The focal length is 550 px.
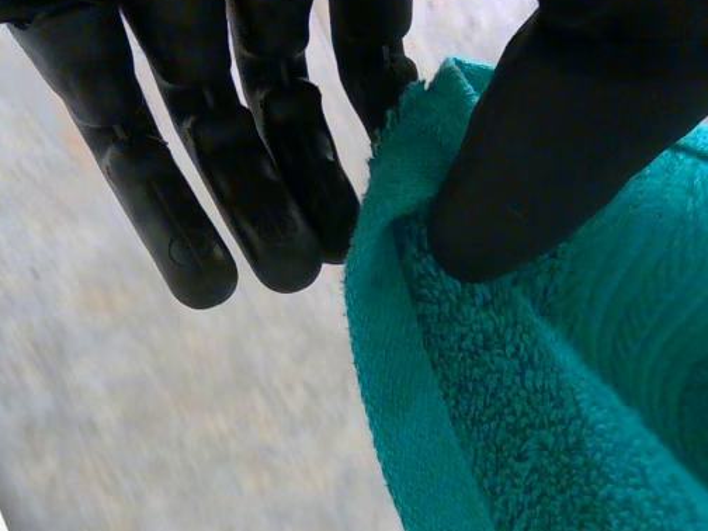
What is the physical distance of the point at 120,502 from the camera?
606mm

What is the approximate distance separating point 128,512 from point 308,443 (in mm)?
217

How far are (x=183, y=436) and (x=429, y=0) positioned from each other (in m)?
0.633

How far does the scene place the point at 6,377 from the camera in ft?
1.986

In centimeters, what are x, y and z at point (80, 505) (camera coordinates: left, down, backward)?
(30.8, 27.0, -60.0)

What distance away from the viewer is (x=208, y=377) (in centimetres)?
63.9

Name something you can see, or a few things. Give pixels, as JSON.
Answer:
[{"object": "green towel", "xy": [600, 422]}]

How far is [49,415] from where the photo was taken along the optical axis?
607 mm

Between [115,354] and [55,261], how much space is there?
12.7 cm

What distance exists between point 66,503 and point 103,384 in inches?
5.43

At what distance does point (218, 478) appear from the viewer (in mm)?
626

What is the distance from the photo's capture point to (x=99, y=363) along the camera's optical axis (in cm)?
62.2

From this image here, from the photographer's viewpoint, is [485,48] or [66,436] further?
[485,48]

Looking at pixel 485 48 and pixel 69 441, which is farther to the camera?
pixel 485 48

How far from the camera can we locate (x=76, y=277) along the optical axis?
631 mm

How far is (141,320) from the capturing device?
636 mm

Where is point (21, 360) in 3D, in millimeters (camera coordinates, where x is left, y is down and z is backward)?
(375, 107, -610)
